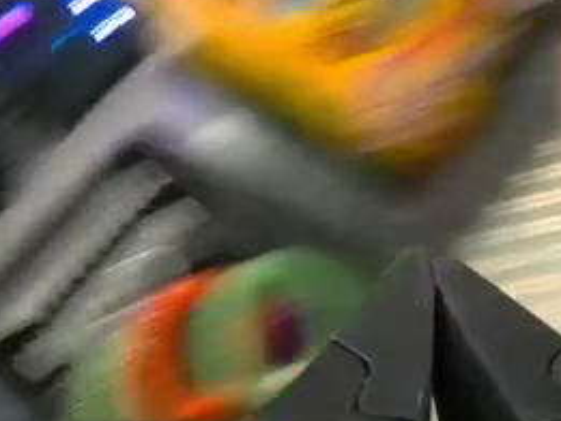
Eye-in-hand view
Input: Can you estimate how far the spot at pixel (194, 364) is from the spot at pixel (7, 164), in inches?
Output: 93.3 in
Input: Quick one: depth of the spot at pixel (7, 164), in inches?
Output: 95.9 in
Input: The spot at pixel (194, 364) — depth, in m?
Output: 0.242 m
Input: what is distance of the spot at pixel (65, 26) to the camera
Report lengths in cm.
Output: 241.0 cm
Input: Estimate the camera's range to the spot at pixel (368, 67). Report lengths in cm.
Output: 22.5 cm
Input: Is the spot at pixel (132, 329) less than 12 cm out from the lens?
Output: no
